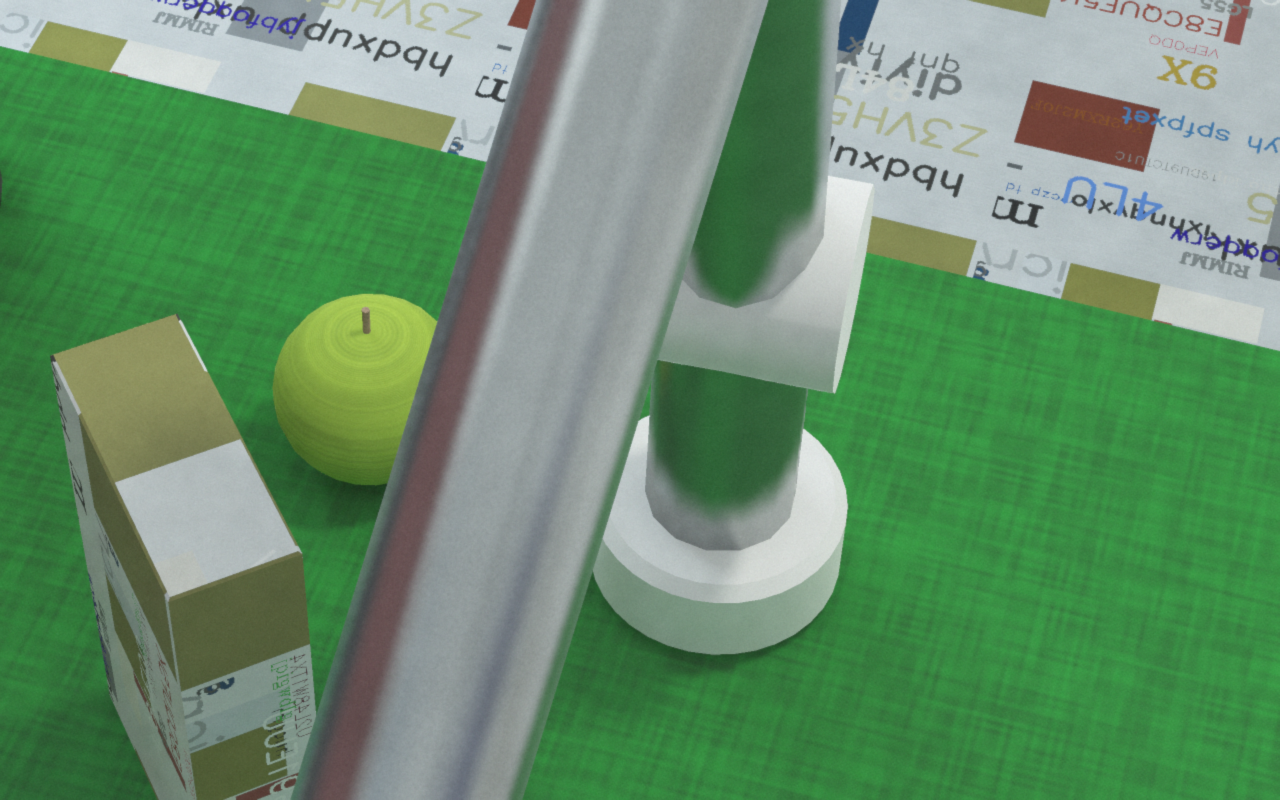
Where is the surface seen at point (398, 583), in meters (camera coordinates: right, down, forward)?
(-0.049, 0.037, 0.613)

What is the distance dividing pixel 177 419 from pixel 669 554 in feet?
0.628

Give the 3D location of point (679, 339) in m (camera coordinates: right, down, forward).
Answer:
(0.011, -0.017, 0.845)

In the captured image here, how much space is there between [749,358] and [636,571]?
0.107 metres

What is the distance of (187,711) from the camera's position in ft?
2.601

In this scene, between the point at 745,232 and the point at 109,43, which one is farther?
the point at 109,43

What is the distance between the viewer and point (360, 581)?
0.624 metres

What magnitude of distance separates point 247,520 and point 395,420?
177mm

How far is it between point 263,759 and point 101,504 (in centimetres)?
8.3

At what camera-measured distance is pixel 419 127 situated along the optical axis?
1.967 m

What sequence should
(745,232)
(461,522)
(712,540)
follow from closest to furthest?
(461,522) < (745,232) < (712,540)

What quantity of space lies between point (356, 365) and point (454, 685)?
345 mm

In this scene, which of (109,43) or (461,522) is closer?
(461,522)

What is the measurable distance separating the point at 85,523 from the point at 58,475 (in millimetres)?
137

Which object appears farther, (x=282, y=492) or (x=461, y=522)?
(x=282, y=492)

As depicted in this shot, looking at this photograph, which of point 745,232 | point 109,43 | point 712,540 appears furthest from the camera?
point 109,43

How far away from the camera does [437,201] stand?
3.492 feet

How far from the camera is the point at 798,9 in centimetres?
71.0

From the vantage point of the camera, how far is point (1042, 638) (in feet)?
3.129

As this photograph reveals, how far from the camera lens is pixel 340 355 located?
946 millimetres

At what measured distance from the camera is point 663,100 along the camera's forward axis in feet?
2.001

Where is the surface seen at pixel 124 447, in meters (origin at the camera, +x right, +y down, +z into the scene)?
(-0.133, 0.012, 0.785)

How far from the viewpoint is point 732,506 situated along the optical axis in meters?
0.911
